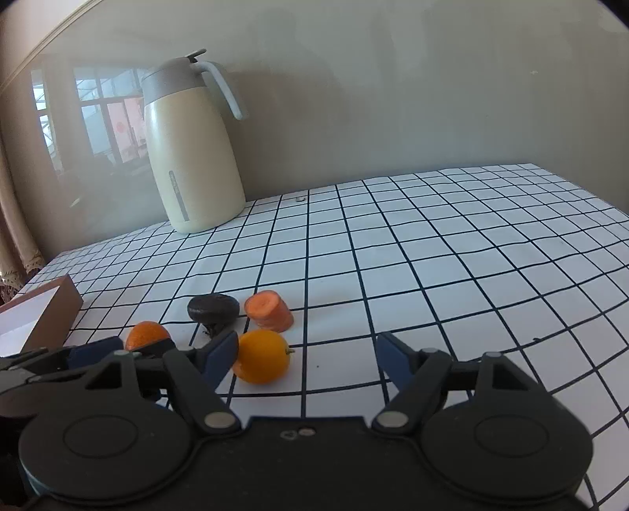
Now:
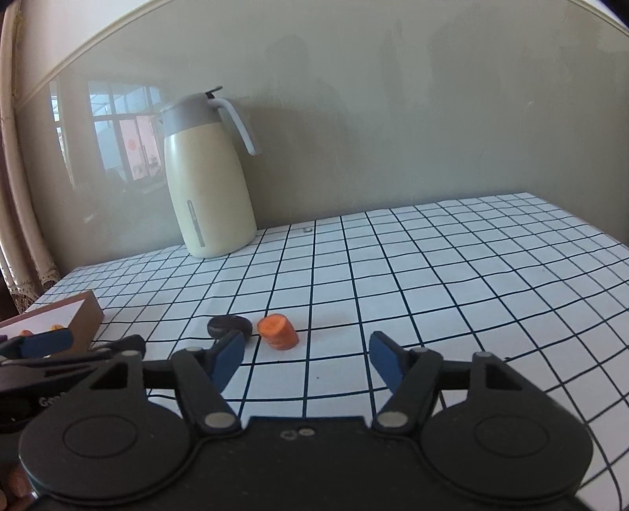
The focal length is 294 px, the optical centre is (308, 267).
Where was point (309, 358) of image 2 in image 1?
[307, 342]
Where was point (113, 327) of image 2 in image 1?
[92, 313]
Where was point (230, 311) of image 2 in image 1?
[215, 290]
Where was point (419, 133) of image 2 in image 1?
[419, 98]
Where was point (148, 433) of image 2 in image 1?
on the gripper
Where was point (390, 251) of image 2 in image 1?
[392, 219]
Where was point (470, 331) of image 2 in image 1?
[491, 308]
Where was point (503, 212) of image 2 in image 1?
[510, 181]
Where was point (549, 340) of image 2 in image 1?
[577, 319]
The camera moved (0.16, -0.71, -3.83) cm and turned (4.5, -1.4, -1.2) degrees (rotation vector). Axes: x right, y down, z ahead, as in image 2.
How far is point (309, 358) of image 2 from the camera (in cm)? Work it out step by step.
Match in image 1: (307, 342)
Lens distortion: small
Corrected for the turn = (307, 342) rotated by (-4.5, 1.4, 1.2) degrees = (312, 367)
Disparity in y = 367 - 358 = 9 px, too small to triangulate
Estimated depth ≈ 23.1 cm
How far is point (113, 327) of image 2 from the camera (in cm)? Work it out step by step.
Match in image 1: (92, 313)
Lens distortion: too large to triangulate
Estimated depth ≈ 32.0 cm
